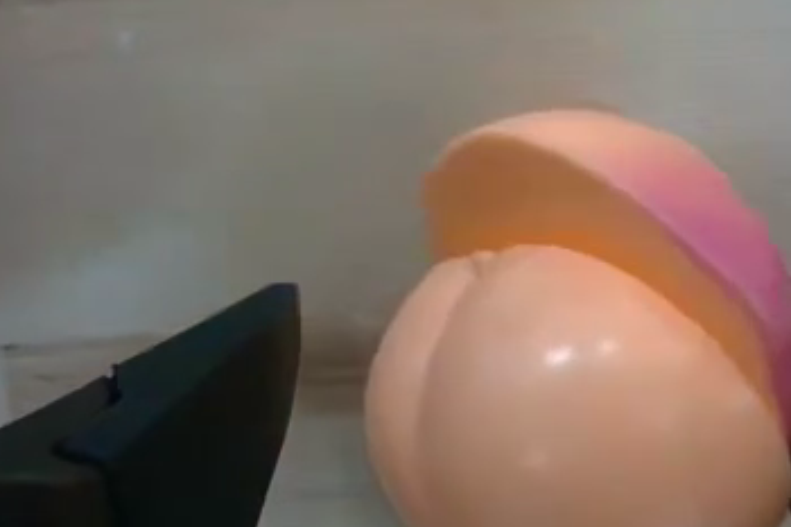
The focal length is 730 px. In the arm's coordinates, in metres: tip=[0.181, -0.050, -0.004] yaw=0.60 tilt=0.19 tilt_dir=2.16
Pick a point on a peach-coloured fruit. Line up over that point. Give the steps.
Peach-coloured fruit: pixel (579, 385)
Going straight down, the gripper lands at: (516, 316)
Offset right in the image: about 0.003 m
Offset up in the image: about 0.004 m
Image right, in the arm's axes = (cos(yaw), sin(yaw)) = (cos(0.60), sin(0.60)) = (0.825, 0.565)
Image up, in the arm's axes = (-sin(yaw), cos(yaw)) = (-0.565, 0.825)
Move = offset right * image right + offset up * image up = 0.003 * (0.825, 0.565) + 0.004 * (-0.565, 0.825) = (0.000, 0.005) m
New position = tip + move = (0.181, -0.050) + (0.000, 0.005) = (0.181, -0.045) m
Length of the move = sqrt(0.000^2 + 0.005^2) = 0.005 m
Already lined up (within 0.02 m)? 0.005 < 0.02, so yes
